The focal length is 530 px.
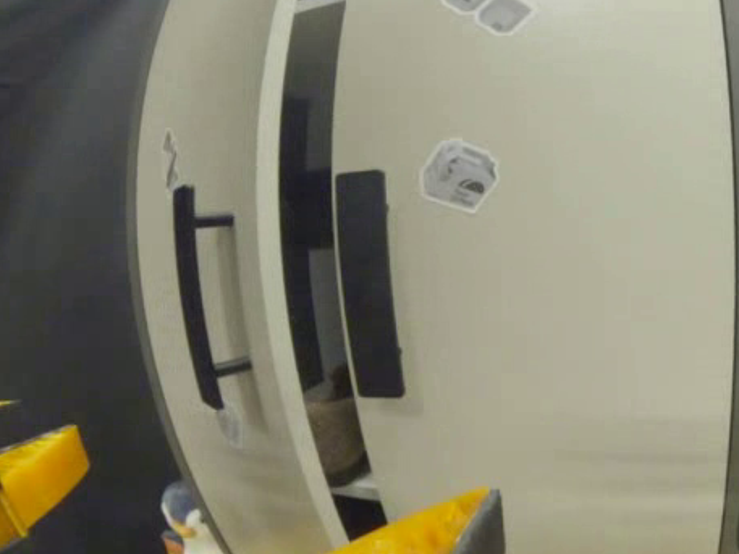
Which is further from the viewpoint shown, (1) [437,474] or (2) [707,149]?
(1) [437,474]

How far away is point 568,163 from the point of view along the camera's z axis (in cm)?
27.6

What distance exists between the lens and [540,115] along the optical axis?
0.913 feet

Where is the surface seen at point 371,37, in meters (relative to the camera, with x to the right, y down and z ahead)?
(-0.015, -0.175, 0.314)

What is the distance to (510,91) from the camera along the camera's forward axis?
0.930 ft

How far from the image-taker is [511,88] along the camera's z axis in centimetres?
28.3

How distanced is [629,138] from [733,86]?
0.076 m

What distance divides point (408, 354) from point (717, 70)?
0.916ft

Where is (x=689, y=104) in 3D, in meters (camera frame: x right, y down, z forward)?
(0.174, -0.120, 0.243)

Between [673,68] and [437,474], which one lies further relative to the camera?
[437,474]

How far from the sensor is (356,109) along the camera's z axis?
32.2cm

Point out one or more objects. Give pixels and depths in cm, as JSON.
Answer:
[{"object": "shoe cabinet", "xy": [542, 236], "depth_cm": 28.7}]

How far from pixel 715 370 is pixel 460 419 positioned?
0.555 feet

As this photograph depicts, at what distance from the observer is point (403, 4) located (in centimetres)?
30.4

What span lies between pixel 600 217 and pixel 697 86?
0.361 ft

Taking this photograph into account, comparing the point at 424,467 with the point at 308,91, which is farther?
the point at 308,91

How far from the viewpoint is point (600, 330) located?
28.1 centimetres

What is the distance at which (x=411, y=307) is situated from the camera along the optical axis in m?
0.325
